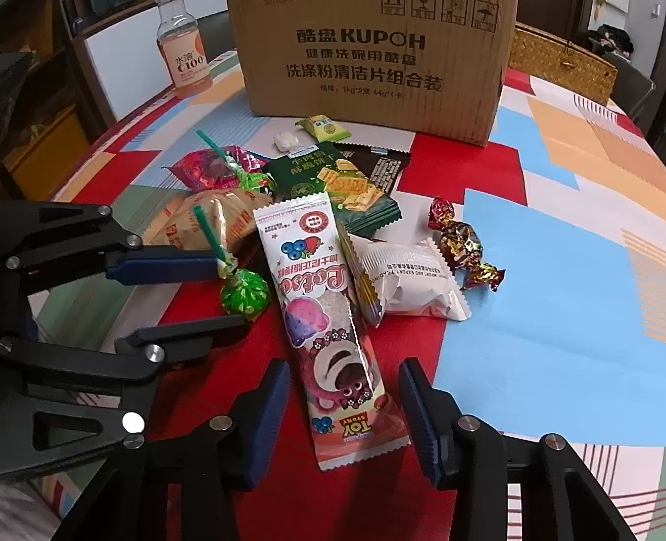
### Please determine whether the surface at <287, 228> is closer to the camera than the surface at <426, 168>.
yes

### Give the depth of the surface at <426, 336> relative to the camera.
about 5.4 inches

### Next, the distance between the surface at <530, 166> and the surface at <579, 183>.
about 2.1 inches

